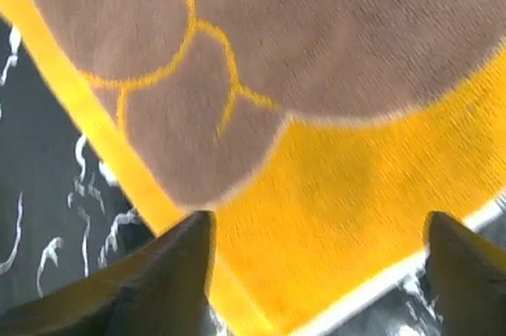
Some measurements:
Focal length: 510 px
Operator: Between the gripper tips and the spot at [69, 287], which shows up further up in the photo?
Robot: The gripper tips are further up in the photo.
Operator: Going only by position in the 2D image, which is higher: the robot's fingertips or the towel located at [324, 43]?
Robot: In the 2D image, the towel located at [324, 43] appears higher than the robot's fingertips.
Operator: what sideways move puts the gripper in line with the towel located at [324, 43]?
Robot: Maybe 2 mm right.
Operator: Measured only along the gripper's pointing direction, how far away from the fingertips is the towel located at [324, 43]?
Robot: About 80 mm.
